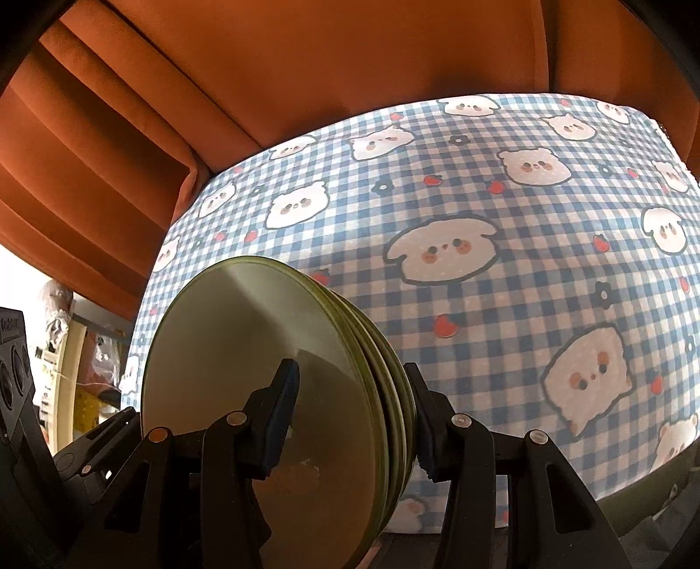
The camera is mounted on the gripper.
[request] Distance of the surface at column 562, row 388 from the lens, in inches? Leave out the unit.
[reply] 6.4
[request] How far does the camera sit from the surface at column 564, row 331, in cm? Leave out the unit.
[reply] 18.1
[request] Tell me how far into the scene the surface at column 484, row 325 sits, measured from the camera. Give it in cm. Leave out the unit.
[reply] 21.2
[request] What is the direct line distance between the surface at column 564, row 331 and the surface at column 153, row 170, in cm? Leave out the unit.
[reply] 81.0
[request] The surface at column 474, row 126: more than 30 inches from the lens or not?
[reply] Nope.
